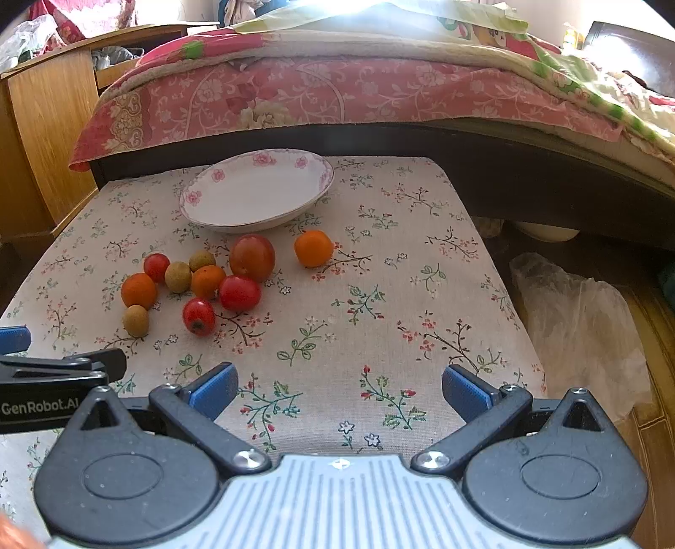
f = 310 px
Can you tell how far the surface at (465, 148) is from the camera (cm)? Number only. 42
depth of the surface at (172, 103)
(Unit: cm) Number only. 38
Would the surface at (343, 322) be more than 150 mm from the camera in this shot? yes
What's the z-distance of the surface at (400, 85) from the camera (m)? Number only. 0.36
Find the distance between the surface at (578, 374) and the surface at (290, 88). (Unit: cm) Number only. 69
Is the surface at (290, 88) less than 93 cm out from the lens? yes
